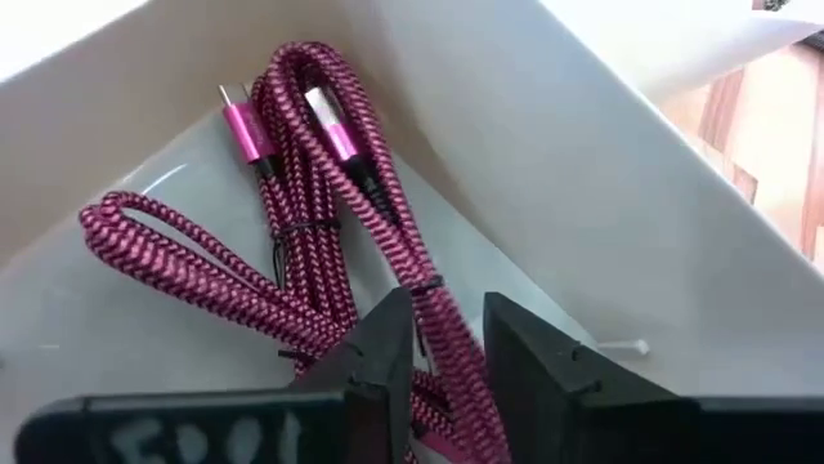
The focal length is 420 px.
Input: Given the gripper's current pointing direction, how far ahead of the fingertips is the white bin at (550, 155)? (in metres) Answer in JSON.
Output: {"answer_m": 0.017}
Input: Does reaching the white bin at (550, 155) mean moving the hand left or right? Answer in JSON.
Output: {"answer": "right"}
